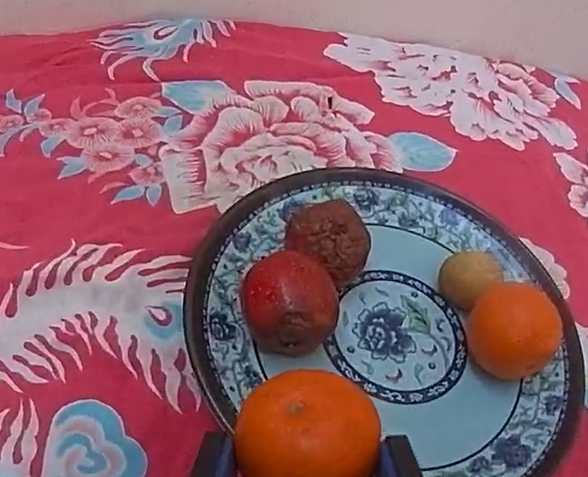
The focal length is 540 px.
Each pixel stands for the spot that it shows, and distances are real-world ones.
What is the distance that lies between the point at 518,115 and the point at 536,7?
3.99 inches

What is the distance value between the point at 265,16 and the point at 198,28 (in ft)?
0.153

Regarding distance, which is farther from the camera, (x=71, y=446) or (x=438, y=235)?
(x=438, y=235)

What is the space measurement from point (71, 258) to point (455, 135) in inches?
8.31

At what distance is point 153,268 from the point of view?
18.8 centimetres

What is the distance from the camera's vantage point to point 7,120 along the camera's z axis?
23.3cm

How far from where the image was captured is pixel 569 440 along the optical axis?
0.156m

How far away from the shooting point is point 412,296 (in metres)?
0.201

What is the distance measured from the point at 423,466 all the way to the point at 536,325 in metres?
0.060

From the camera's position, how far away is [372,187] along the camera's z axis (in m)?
0.227

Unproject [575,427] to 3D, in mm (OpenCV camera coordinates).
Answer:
(99, 63, 159)

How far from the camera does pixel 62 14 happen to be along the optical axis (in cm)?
28.3

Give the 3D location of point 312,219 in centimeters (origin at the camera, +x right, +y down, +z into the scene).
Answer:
(0.6, -0.7, 18.1)

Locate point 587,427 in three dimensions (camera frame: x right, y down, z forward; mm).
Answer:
(115, 71, 177)

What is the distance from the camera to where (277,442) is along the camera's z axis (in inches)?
4.15

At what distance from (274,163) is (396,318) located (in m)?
0.090

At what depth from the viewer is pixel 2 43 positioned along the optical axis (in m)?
0.273

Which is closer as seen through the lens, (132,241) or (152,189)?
(132,241)

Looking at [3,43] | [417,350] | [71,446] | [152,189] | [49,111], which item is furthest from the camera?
[3,43]

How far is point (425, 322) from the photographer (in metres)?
0.193

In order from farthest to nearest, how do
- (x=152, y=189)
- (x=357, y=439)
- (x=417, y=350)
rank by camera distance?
(x=152, y=189), (x=417, y=350), (x=357, y=439)

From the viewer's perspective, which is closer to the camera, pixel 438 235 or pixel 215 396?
pixel 215 396

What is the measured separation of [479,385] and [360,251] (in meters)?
0.064
